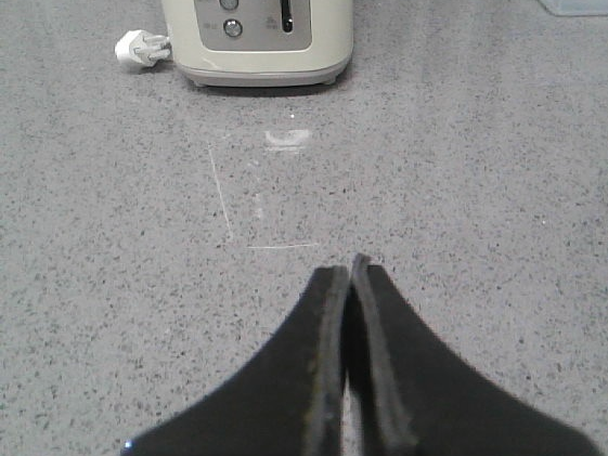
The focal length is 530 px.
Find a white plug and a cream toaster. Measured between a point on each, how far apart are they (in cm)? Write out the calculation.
White plug: at (141, 48), depth ≈ 46.5 cm
Cream toaster: at (258, 12), depth ≈ 39.3 cm
Gap in the image plane ≈ 11.4 cm
Depth gap = 46.5 - 39.3 = 7.2 cm
Distance = sqrt(gap in the image plane^2 + depth gap^2) = sqrt(11.4^2 + 7.2^2) = 13.5 cm
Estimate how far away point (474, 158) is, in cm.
38.2
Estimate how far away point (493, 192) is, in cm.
35.3
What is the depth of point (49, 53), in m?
0.51
